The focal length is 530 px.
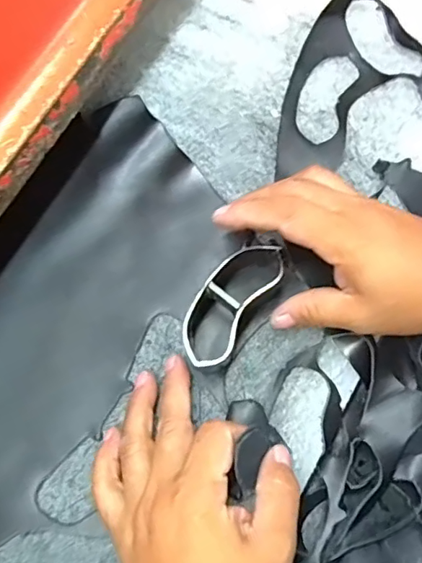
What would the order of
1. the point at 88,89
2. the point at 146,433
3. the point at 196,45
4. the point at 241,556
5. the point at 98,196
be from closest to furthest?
1. the point at 241,556
2. the point at 146,433
3. the point at 88,89
4. the point at 98,196
5. the point at 196,45

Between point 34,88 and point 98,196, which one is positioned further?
point 98,196

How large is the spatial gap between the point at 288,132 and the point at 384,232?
140 millimetres

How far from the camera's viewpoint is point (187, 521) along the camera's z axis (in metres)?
0.252

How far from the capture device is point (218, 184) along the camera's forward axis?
378 millimetres

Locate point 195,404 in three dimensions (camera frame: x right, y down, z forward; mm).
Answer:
(-9, 77, 330)

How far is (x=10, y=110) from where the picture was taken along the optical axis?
31.8cm

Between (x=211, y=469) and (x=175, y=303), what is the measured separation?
120 millimetres

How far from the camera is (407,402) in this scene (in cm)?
32.0

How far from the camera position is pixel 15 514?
31.2 centimetres

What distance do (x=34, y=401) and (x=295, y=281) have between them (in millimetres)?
183

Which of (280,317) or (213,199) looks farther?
(213,199)

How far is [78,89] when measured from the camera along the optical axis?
1.105ft

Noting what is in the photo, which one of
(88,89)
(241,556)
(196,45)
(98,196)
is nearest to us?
(241,556)

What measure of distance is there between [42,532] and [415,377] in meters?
0.250

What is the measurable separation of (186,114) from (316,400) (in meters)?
0.224

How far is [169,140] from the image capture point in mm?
388

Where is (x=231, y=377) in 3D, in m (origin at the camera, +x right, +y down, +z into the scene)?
(0.013, 0.061, 0.335)

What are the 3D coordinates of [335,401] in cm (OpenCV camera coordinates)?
(7.6, 7.4, 32.0)

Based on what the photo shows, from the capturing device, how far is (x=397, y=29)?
0.408 meters

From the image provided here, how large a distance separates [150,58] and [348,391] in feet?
0.936

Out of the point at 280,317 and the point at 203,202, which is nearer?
the point at 280,317

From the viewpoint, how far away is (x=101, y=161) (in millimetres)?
383
